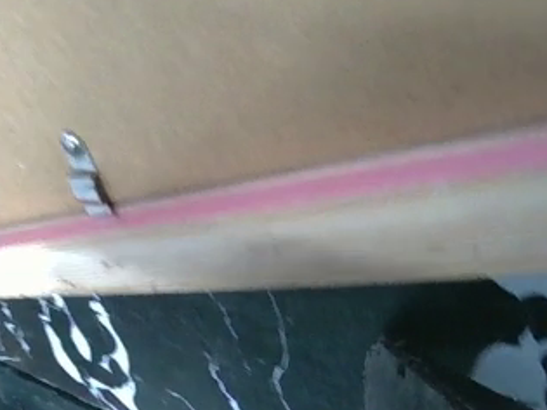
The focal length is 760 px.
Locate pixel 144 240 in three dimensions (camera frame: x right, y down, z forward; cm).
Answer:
(-2.7, 0.8, 15.7)

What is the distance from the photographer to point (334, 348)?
16.1 cm

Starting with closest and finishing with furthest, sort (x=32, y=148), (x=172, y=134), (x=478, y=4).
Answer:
(x=478, y=4) → (x=172, y=134) → (x=32, y=148)

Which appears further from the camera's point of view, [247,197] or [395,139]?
[247,197]

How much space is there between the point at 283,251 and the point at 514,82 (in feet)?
0.155

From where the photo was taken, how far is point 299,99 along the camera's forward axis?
0.123m

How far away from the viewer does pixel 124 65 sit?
0.140 metres

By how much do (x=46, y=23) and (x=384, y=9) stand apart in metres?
0.071

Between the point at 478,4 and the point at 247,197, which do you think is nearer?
the point at 478,4

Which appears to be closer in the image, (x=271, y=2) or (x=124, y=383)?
(x=271, y=2)

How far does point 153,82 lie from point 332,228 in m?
0.044

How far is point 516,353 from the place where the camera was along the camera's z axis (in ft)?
0.439

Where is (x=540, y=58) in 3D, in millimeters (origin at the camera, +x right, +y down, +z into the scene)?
(33, -18, 99)

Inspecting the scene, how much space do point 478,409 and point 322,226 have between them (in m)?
0.038

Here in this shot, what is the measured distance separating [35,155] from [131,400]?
0.097 metres

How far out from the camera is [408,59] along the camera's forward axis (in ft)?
0.358

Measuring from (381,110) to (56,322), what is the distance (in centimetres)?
15.2

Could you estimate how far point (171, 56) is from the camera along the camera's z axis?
0.436 feet

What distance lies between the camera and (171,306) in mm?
187

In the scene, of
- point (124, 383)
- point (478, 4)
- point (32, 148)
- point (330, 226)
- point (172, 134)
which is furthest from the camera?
point (124, 383)

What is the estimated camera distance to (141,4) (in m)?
0.129

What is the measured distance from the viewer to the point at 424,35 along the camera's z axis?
0.347 ft

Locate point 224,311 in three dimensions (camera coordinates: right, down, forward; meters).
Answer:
(-0.012, 0.025, 0.175)
